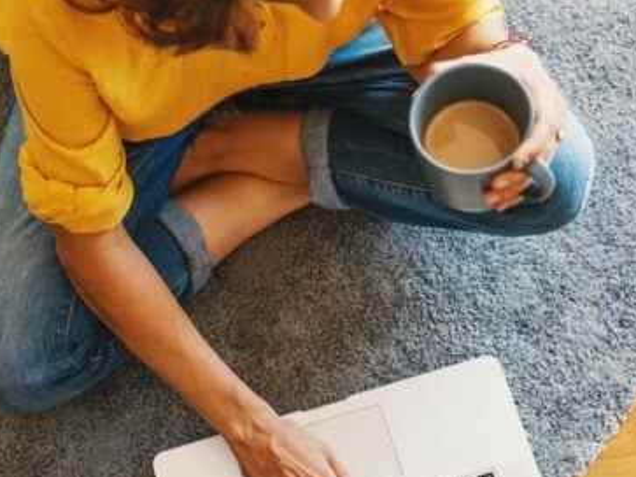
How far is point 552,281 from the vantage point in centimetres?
130

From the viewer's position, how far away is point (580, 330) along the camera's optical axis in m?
1.29

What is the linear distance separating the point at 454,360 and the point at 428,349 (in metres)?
0.03

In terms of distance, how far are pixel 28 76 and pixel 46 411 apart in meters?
0.46

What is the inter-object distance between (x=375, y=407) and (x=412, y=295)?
15cm

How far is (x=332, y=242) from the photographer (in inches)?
51.6

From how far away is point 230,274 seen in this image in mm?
1295

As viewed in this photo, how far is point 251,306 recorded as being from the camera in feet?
4.23

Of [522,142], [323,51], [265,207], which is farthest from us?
[265,207]

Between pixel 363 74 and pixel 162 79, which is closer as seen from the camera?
pixel 162 79

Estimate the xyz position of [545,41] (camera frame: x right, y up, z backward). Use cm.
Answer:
(25, 21, -136)

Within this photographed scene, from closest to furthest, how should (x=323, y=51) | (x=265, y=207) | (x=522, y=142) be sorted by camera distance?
(x=522, y=142)
(x=323, y=51)
(x=265, y=207)

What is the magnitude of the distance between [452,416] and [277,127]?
33cm

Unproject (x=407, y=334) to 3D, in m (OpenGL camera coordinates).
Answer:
(0.09, -0.10, -1.29)

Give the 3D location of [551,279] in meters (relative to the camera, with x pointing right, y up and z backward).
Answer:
(0.24, -0.04, -1.30)

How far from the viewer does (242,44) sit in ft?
2.63

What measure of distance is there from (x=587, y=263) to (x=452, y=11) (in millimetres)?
384

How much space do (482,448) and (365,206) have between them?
0.86 ft

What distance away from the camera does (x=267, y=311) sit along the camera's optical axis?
1.29 metres

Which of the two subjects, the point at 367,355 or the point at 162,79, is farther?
the point at 367,355

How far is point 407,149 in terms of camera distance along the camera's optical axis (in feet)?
3.81

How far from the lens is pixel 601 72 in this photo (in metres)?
1.35
